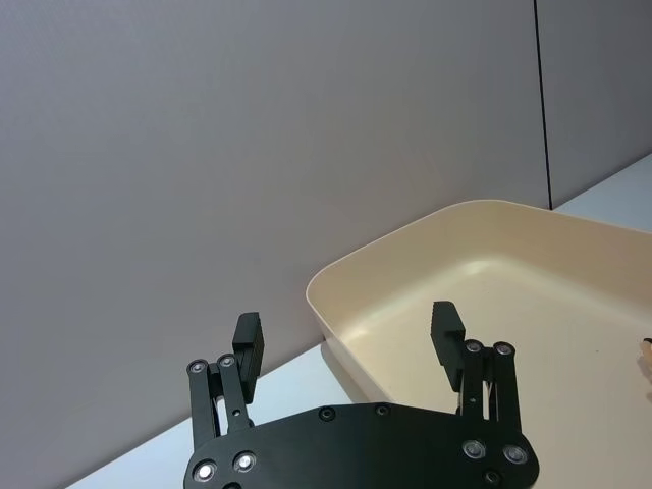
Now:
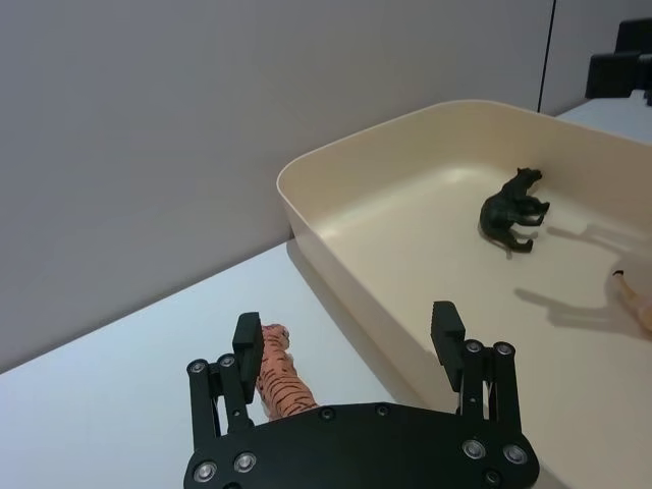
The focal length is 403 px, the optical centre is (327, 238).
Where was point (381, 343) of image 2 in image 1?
hidden
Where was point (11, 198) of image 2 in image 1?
[89, 324]
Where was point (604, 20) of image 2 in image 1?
[595, 115]
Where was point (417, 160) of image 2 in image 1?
[434, 257]
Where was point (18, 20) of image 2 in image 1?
[104, 193]
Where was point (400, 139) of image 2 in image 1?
[416, 240]
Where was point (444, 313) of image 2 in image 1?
on the gripper
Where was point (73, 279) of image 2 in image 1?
[134, 391]
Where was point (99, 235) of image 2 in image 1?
[156, 350]
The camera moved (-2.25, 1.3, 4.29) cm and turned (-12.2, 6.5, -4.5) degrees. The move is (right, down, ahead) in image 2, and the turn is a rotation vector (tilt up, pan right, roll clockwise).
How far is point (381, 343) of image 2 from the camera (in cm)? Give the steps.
Match in image 1: hidden, so can't triangulate
Depth ≈ 26.8 cm
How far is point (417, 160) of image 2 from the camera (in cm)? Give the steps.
Match in image 1: (434, 257)
Lens distortion: small
With the camera's turn undone = (434, 257) rotated by (12.2, -6.5, 4.5) degrees = (389, 178)
Disparity in x = 389 − 417 = -28 px
Pixels from centre = 389 − 327 = 62 px
Depth = (focal length × move right − pixels from centre × move ahead) ÷ disparity = (403 × (-2.25) − 62 × 4.29) ÷ (-28) = (-906.75 − 265.98) ÷ (-28) = -1172.73 ÷ (-28) = 41.9 cm
